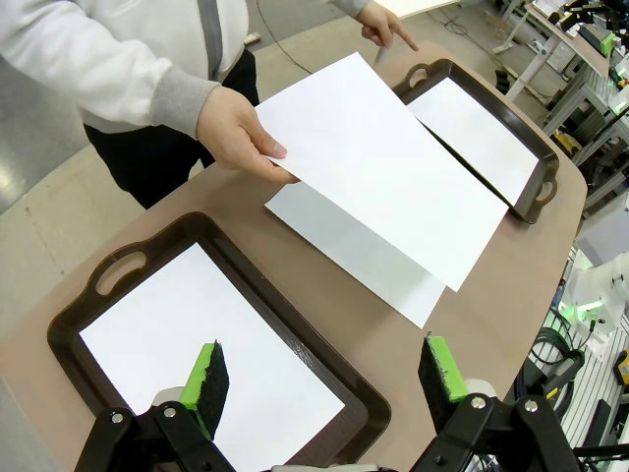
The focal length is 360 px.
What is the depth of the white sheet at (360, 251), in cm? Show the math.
Physical span ≈ 29.5 cm
Edges: (281, 190), (433, 307)
Apparent span = √((433 − 281)² + (307 − 190)²) = 192 px
Depth = focal length × physical span ÷ apparent span = 360 × 29.5 ÷ 192 = 55.3 cm
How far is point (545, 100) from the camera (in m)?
2.224
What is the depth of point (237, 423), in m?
0.392
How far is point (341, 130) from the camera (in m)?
0.411
